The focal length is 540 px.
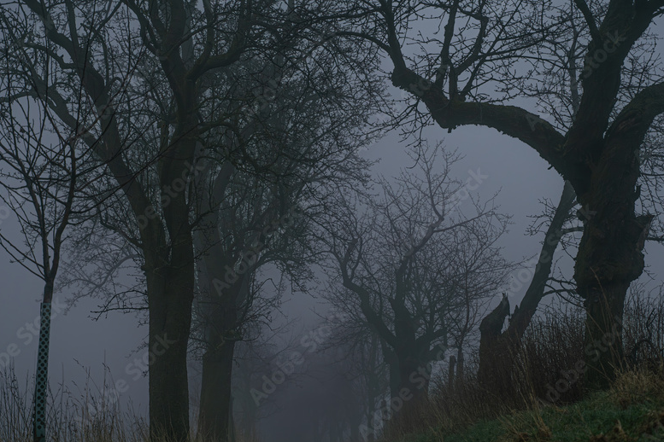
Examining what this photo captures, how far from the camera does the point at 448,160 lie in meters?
21.8

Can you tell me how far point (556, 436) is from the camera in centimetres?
456

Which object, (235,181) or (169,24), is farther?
(235,181)

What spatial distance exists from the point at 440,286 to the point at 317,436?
1200 inches

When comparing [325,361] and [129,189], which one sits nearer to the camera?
[129,189]

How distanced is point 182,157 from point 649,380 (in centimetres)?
748

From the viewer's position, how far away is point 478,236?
20837mm

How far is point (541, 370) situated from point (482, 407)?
122 centimetres

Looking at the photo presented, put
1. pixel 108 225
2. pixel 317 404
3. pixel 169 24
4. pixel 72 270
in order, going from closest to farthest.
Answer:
pixel 108 225 < pixel 169 24 < pixel 72 270 < pixel 317 404

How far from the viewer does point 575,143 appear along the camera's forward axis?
26.3 feet

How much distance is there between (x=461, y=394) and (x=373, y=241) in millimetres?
12387

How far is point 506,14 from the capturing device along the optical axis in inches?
345

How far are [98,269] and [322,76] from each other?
1076 centimetres

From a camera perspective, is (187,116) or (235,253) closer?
(187,116)

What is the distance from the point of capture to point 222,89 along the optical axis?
455 inches

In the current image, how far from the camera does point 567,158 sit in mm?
8130

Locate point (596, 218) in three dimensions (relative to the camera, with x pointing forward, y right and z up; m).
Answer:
(7.72, 3.82, 0.04)

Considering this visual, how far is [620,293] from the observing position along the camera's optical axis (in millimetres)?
7432

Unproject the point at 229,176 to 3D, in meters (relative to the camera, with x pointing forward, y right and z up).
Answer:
(13.31, -2.51, 1.09)

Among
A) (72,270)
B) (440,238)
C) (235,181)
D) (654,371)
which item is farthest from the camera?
(440,238)

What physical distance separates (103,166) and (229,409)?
279 inches

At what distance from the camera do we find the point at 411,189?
2206 centimetres

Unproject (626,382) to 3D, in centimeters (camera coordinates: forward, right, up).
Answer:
(527, 295, -162)
